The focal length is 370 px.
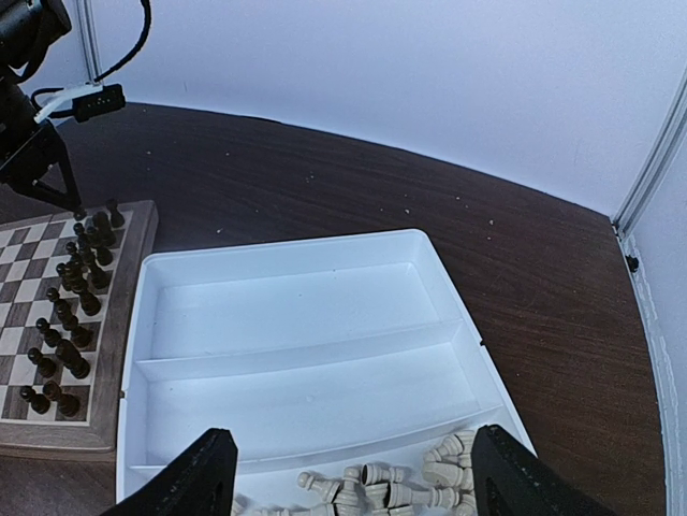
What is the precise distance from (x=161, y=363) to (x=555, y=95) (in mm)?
589

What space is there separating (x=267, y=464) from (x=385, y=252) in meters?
0.225

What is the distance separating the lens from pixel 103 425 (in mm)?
199

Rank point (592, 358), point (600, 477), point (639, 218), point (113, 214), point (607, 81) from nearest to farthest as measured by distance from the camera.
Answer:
1. point (600, 477)
2. point (592, 358)
3. point (113, 214)
4. point (607, 81)
5. point (639, 218)

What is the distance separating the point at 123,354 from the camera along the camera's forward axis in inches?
9.66

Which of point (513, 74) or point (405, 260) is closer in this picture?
point (405, 260)

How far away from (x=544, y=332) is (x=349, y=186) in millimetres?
300

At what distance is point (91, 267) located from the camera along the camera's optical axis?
27.5cm

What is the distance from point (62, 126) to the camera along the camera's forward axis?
1.969 feet

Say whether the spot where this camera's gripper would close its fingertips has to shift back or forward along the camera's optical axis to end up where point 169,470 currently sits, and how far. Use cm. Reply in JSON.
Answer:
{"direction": "back", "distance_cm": 2.6}

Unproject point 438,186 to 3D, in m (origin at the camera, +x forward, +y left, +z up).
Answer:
(0.499, -0.127, 0.097)

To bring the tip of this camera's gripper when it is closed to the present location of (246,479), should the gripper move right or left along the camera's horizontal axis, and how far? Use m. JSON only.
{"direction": "left", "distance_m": 0.071}

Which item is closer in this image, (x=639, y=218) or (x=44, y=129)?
(x=44, y=129)

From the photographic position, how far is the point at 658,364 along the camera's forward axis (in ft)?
1.110

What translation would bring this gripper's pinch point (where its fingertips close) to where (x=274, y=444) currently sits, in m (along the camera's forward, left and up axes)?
(0.139, 0.054, -0.079)

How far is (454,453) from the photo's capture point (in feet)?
0.737

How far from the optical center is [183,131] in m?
0.574

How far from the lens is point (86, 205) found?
0.405 m

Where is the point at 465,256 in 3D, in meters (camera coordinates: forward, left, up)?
(0.397, -0.132, -0.001)

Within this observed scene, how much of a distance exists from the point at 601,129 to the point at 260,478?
617mm

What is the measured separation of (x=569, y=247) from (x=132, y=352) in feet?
1.658

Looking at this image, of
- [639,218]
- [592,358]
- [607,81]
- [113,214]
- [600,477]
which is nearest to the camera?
[600,477]

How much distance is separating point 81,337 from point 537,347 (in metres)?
0.407

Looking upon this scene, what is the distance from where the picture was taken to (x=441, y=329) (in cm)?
29.4

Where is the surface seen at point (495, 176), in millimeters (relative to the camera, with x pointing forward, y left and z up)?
(545, -237, 126)

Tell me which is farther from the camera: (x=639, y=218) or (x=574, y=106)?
(x=639, y=218)

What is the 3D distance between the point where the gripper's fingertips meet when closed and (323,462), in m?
0.156
